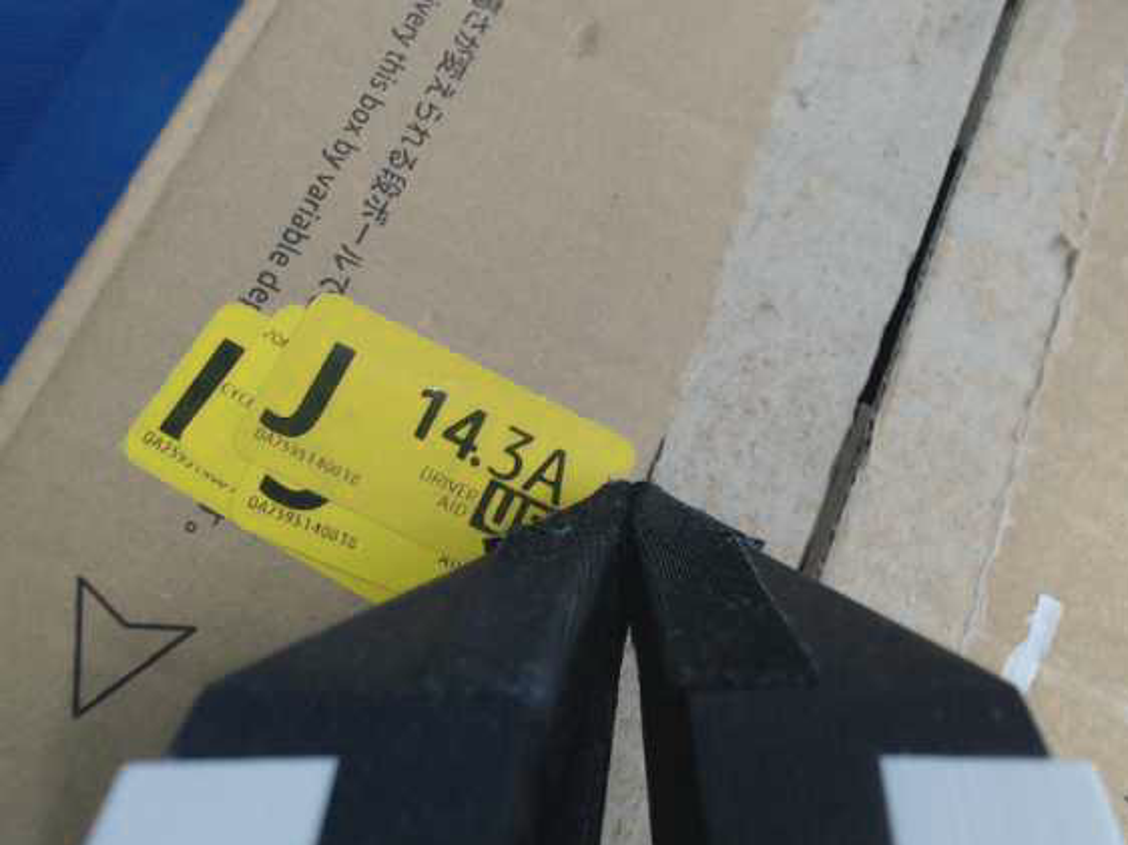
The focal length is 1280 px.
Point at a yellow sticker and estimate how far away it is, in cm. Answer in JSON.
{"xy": [384, 452], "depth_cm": 17.9}
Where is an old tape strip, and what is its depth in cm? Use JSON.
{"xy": [833, 284], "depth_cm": 20.6}
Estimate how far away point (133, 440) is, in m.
0.17
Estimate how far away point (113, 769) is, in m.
0.16
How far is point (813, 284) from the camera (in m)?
0.20
